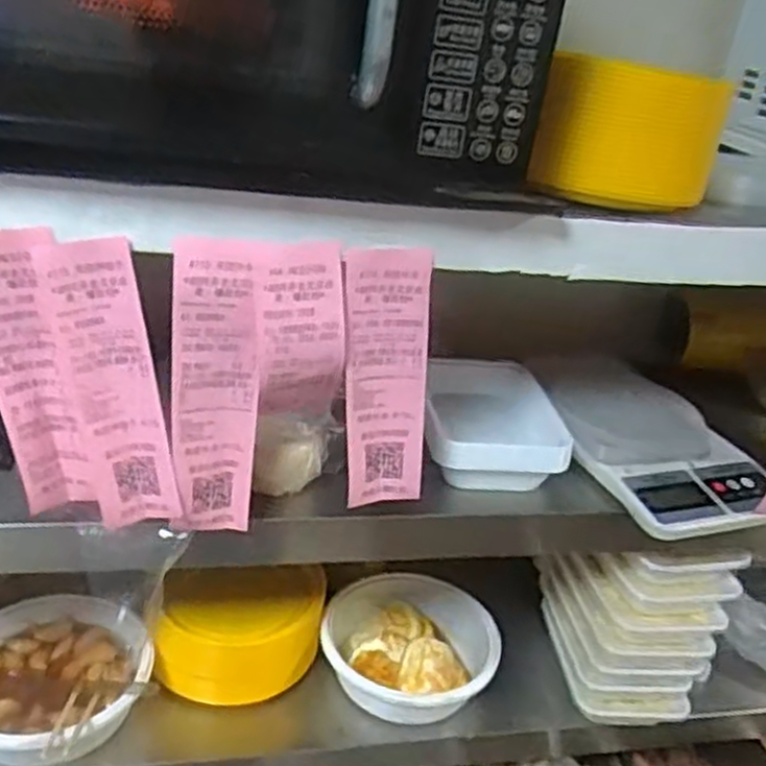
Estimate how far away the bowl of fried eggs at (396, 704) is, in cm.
78.8
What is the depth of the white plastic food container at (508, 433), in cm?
71.2
